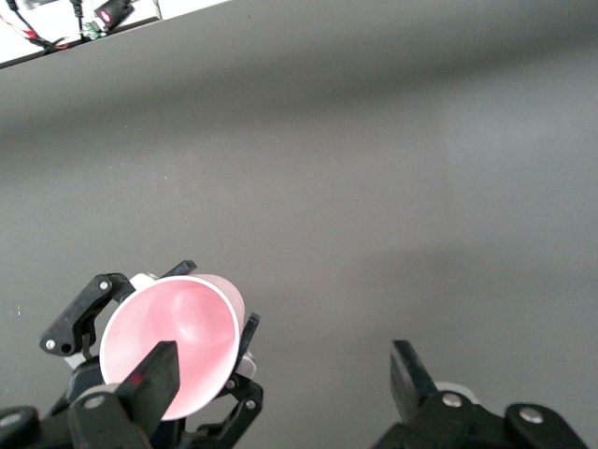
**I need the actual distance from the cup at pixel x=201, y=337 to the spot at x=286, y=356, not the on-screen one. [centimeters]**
37.4 cm.

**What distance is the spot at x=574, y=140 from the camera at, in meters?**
0.511 m.

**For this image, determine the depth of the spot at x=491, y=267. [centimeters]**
54.6 cm.

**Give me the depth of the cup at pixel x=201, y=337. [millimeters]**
264 mm.

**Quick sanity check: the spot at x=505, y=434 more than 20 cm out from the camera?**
No.

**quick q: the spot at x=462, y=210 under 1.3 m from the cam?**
Yes.

